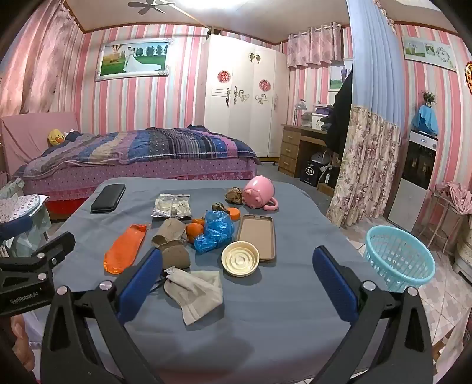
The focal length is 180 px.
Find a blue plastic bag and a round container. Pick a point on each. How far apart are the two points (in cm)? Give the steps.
Blue plastic bag: pixel (218, 228), depth ≈ 32.2 cm
Round container: pixel (239, 258), depth ≈ 29.6 cm
Offset across the image ≈ 6.0 cm
Depth offset = 32.2 - 29.6 = 2.6 cm
Total distance = sqrt(offset across the image^2 + depth offset^2) = sqrt(6.0^2 + 2.6^2) = 6.5 cm
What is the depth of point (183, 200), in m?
0.482
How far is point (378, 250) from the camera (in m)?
0.430
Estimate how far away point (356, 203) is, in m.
1.218
